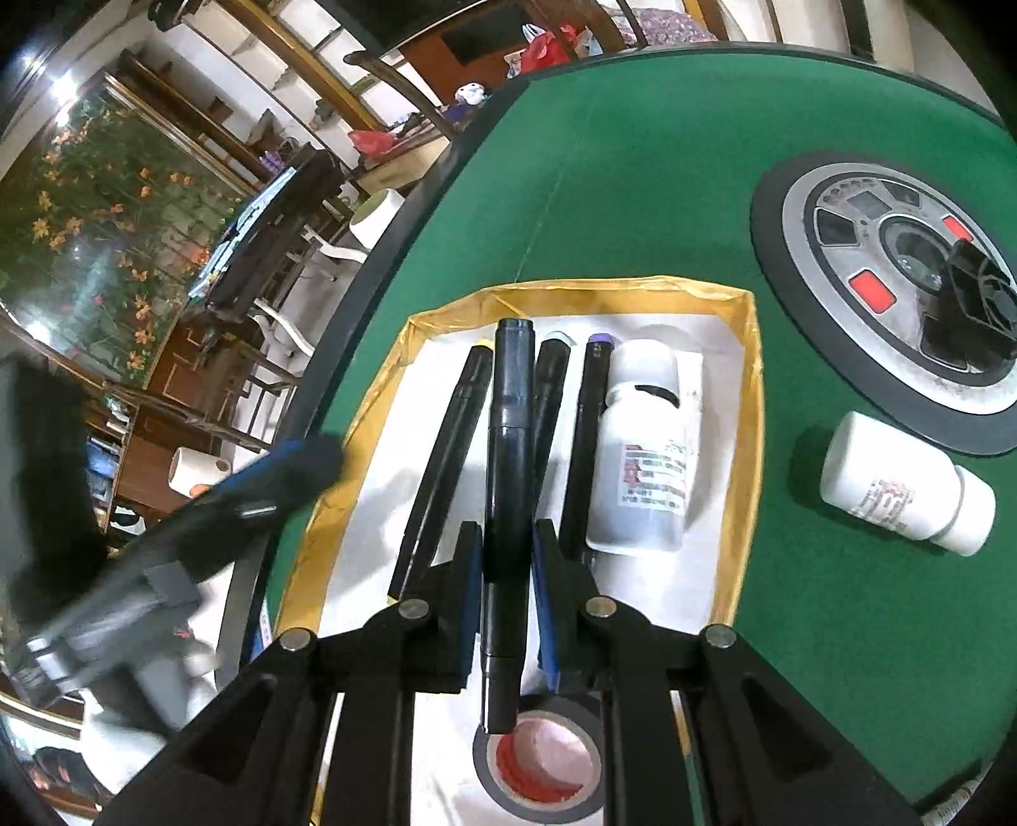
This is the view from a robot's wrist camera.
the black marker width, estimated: 1.5 centimeters
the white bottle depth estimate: 12.8 centimeters
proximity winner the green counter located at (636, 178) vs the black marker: the black marker
